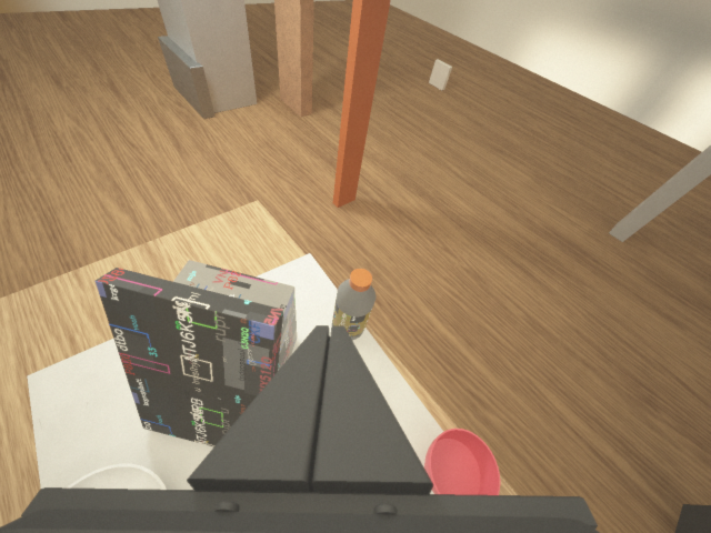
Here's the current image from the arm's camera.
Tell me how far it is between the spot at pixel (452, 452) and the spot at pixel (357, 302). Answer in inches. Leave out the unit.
9.9
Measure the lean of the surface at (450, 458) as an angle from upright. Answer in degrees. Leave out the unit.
90
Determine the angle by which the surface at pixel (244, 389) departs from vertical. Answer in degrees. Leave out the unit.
21
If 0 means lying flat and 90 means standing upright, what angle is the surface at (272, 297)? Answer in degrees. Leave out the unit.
0
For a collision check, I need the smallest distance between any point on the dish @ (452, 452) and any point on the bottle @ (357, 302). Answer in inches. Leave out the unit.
7.1
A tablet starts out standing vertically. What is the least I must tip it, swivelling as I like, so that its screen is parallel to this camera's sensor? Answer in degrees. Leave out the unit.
53
